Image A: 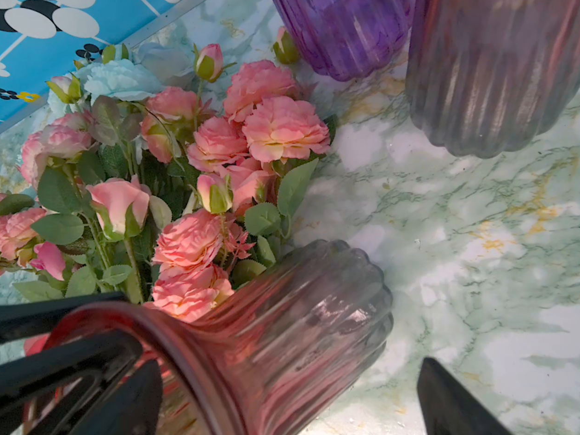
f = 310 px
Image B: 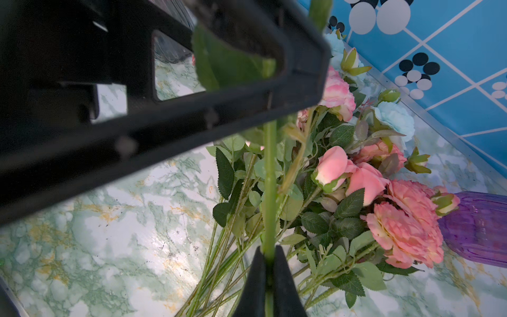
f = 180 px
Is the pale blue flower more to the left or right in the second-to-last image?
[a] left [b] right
[a] left
